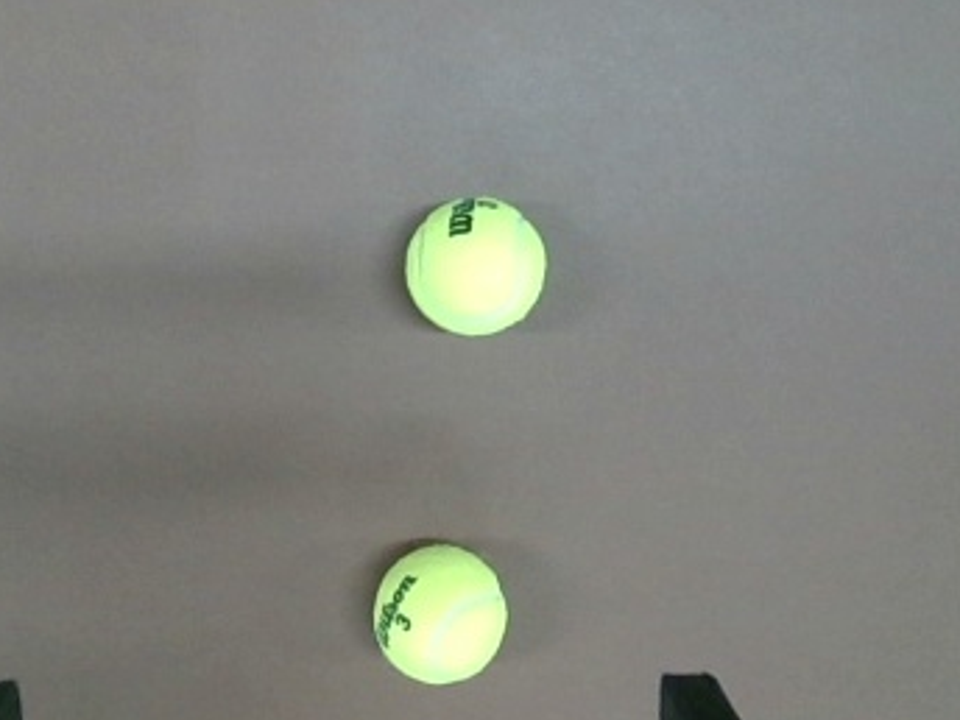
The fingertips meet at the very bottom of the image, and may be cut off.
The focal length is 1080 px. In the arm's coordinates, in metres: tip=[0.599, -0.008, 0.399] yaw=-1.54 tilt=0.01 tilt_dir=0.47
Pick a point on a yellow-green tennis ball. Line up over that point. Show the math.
Yellow-green tennis ball: pixel (442, 606)
Spot straight below the gripper: (389, 335)
Error right in the picture ~ 0.025 m
Error up in the picture ~ -0.127 m
Picture right, in the arm's axes = (cos(yaw), sin(yaw)) = (cos(-1.54), sin(-1.54)) = (0.031, -1.000)
Picture up, in the arm's axes = (-sin(yaw), cos(yaw)) = (1.000, 0.031)
Move = error right * picture right + error up * picture up = 0.025 * (0.031, -1.000) + (-0.127) * (1.000, 0.031) = (-0.126, -0.029) m
New position = tip + move = (0.599, -0.008) + (-0.126, -0.029) = (0.473, -0.037) m
Length of the move = sqrt((-0.126)**2 + (-0.029)**2) = 0.129 m
Lined up already (within 0.02 m)? 0.129 >= 0.02, so no
